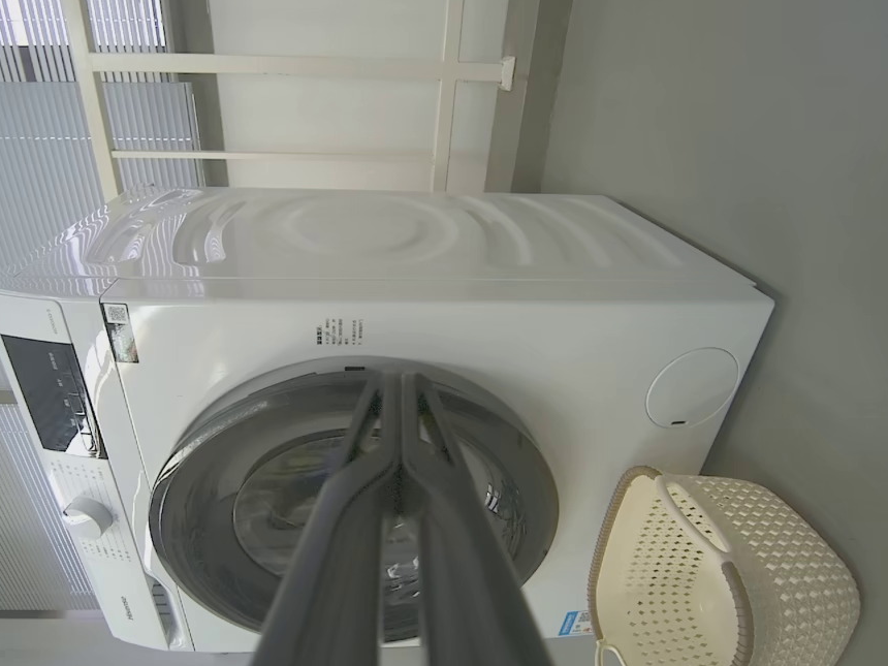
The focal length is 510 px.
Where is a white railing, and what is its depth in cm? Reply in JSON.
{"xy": [447, 70], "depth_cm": 101.6}
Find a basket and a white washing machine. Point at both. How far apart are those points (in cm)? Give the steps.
Basket: pixel (680, 602), depth ≈ 60.9 cm
White washing machine: pixel (199, 321), depth ≈ 46.0 cm
Offset in the image plane ≈ 63.6 cm
Depth offset = 60.9 - 46.0 = 14.9 cm
Straight-line distance = sqrt(offset in the image plane^2 + depth offset^2) = sqrt(63.6^2 + 14.9^2) = 65.3 cm
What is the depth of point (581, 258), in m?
0.550
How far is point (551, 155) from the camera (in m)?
1.063
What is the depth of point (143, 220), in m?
0.614
